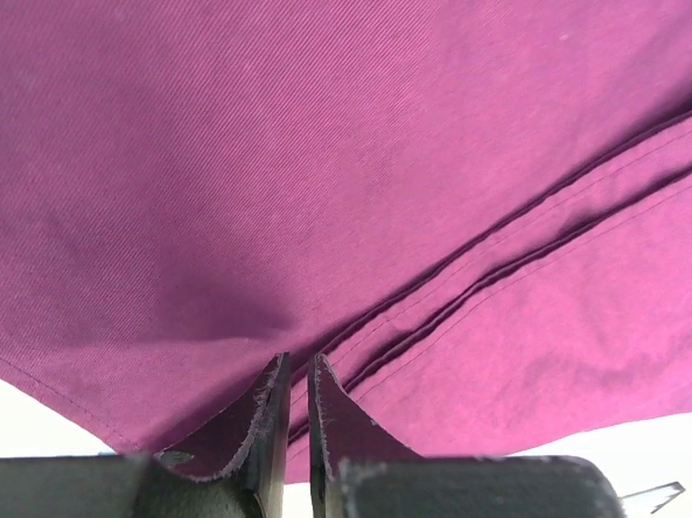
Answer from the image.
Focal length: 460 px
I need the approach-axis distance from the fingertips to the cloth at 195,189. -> About 15 mm
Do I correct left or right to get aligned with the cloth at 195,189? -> Left
